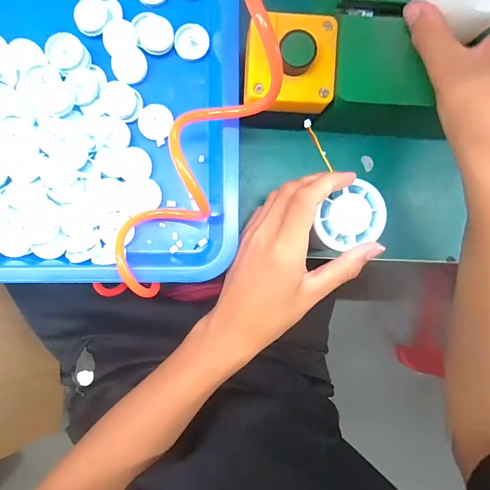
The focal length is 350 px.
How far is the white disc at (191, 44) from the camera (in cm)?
31.5
